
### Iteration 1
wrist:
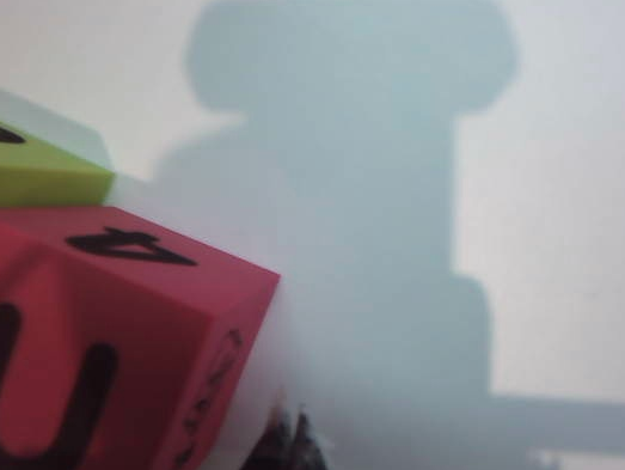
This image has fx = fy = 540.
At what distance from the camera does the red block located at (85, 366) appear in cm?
9.7 centimeters

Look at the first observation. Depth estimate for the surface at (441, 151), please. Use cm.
13.4 centimeters


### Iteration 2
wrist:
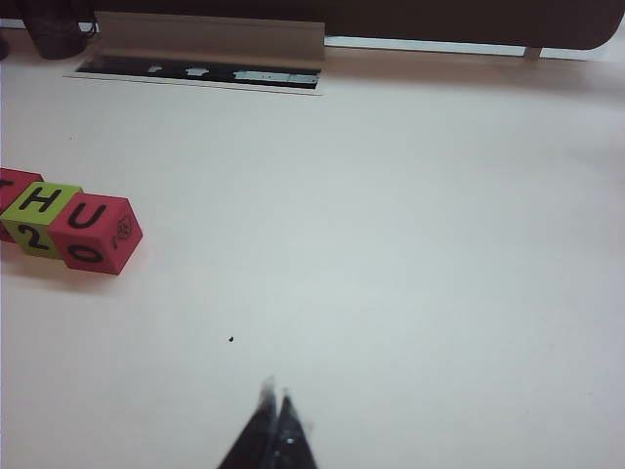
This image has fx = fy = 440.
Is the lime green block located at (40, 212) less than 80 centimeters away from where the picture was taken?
yes

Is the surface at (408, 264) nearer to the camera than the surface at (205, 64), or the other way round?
the surface at (408, 264)

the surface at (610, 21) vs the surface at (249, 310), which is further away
the surface at (610, 21)

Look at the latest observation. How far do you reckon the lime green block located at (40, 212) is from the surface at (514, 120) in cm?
55.1 centimeters

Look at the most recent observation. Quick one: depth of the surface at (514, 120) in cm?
58.3 centimeters

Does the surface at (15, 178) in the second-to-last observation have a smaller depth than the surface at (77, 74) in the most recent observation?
yes

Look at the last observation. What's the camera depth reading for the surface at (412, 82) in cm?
65.8 centimeters

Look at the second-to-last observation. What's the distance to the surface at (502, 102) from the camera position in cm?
13.1 centimeters

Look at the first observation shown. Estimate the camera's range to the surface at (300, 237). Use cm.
14.1 centimeters

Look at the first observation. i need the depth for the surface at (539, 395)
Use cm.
13.3 centimeters

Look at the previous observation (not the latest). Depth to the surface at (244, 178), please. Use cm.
14.3 centimeters

